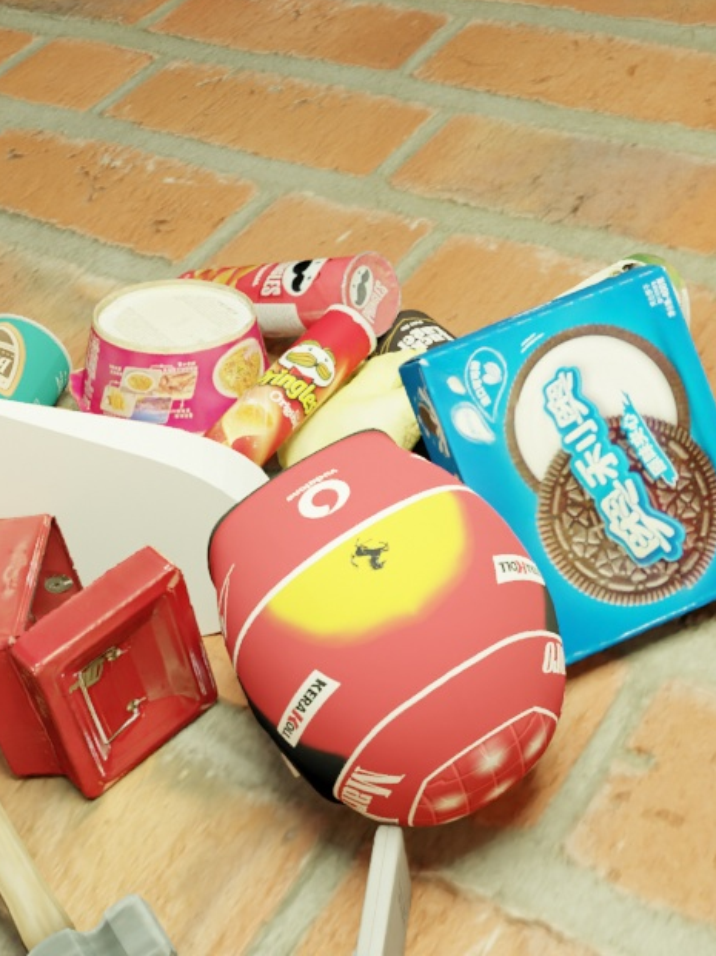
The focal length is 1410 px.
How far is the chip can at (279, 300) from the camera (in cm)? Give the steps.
Opposite edges: (182, 278), (384, 258)
Actual span across the view ~ 18.3 cm
Span in the image = sqrt((384 - 182)**2 + (278 - 258)**2) = 203 px
Depth = focal length * actual span / span in the image = 1410 * 18.3 / 203 = 127.1 cm
